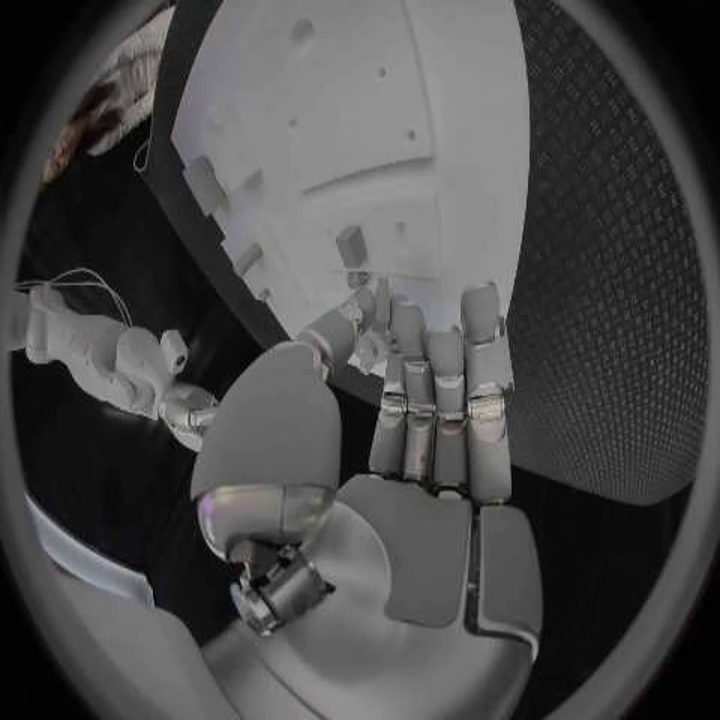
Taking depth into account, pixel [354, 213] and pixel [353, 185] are 0.7 inches apart.
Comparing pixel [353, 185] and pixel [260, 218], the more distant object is pixel [260, 218].
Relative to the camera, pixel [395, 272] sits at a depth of 5.7 inches.
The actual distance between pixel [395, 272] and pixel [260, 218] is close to 6.4 inches.
